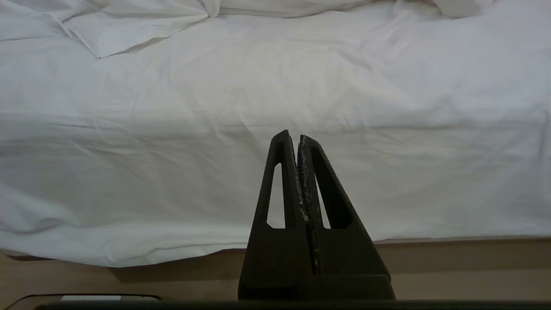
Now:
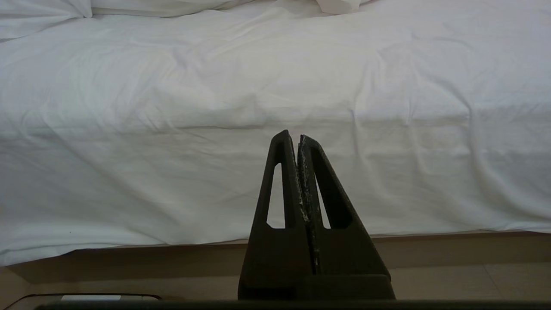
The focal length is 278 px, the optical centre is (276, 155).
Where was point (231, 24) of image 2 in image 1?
[369, 25]
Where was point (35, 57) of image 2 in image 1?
[208, 55]
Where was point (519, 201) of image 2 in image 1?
out of view
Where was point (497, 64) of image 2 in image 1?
out of view
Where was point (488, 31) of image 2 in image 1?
out of view
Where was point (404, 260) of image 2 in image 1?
[493, 260]
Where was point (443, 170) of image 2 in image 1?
out of view
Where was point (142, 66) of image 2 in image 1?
[321, 66]
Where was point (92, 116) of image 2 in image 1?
[289, 115]
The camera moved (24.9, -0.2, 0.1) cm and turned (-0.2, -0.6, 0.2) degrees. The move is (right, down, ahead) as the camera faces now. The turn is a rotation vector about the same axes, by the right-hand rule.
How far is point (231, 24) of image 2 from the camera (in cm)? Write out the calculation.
Match in image 1: (369, 25)
Lens distortion: small
With the camera's turn undone = (369, 25) rotated by (0.2, 0.6, -0.2) degrees = (372, 23)
Disparity in x = 372 - 231 = 141 px
Pixels from centre = 372 - 276 = 96 px
Depth = (focal length * move right - pixels from centre * move ahead) / disparity = (278 * 24.9 - 96 * 0.1) / 141 = (6922.2 - 9.6) / 141 = 6912.6 / 141 = 49.0 cm
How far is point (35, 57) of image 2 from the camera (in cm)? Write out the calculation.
Match in image 1: (208, 55)
Lens distortion: small
With the camera's turn undone = (208, 55) rotated by (0.2, 0.6, -0.2) degrees = (211, 54)
Disparity in x = 211 - 35 = 176 px
Pixels from centre = 211 - 276 = -65 px
Depth = (focal length * move right - pixels from centre * move ahead) / disparity = (278 * 24.9 - (-65) * 0.1) / 176 = (6922.2 - (-6.5)) / 176 = 6928.7 / 176 = 39.4 cm
